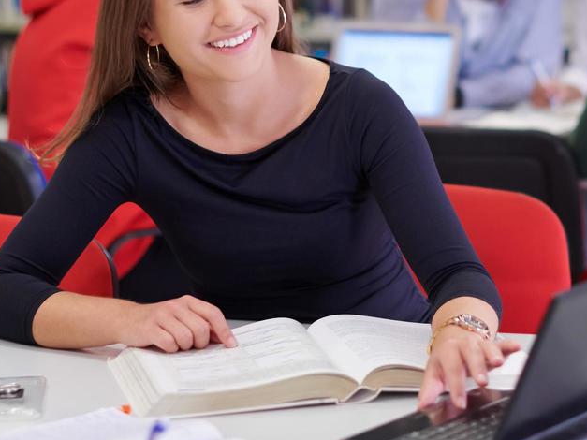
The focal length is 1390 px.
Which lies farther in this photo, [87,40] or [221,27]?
[87,40]

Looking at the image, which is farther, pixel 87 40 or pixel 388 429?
pixel 87 40

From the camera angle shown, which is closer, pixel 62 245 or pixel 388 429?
pixel 388 429

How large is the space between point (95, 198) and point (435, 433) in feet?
2.25

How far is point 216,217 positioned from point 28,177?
2.37 ft

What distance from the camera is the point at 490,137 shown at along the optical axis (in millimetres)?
2908

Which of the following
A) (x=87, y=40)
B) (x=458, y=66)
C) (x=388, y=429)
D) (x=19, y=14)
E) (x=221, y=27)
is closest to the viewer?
(x=388, y=429)

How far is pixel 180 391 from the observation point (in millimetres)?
1446

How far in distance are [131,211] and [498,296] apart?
43.2 inches

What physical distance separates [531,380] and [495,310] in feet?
1.41

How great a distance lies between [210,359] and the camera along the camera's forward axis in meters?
1.57

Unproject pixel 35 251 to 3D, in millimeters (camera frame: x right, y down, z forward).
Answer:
(-331, 40, 1804)

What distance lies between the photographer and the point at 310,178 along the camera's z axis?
187cm

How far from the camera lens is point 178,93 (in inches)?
77.4

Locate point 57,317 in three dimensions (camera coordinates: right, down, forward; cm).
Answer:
(-28, 12, 169)

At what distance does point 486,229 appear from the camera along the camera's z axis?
6.80 ft

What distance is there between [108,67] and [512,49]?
2.52 meters

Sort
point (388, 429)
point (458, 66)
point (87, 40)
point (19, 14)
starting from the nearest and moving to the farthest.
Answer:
point (388, 429), point (87, 40), point (458, 66), point (19, 14)

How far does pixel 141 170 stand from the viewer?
1.88 m

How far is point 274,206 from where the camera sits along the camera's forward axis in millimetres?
1882

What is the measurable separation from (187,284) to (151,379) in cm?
82

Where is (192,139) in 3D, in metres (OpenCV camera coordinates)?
(-0.14, -0.11, 1.90)

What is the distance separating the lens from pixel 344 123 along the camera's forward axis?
1.87 metres
